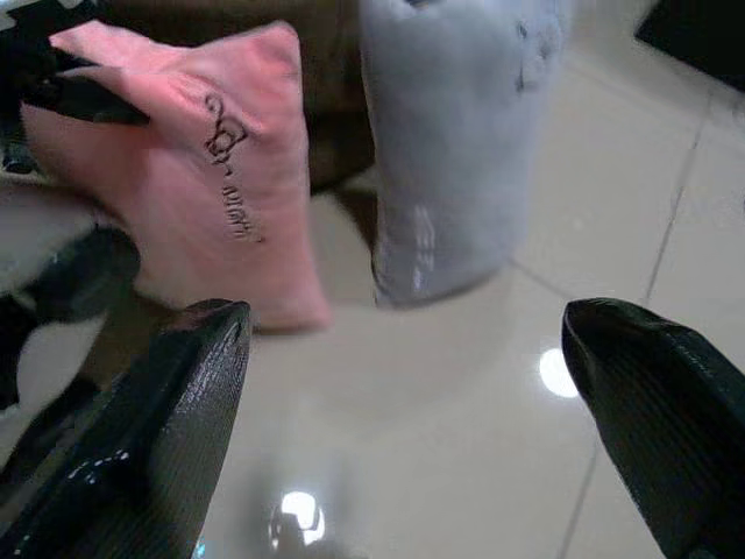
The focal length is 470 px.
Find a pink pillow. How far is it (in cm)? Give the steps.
Location: (197, 164)
Edges: (78, 189), (308, 163)
Span in pixels = √((308 - 78)² + (189 - 163)²) = 231 px
Physical span ≈ 19.0 cm
Distance from the camera = focal length × physical span / span in pixels = 470 × 19.0 / 231 = 38.7 cm
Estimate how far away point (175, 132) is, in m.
0.34
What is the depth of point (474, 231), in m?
0.60
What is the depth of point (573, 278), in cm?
77.1
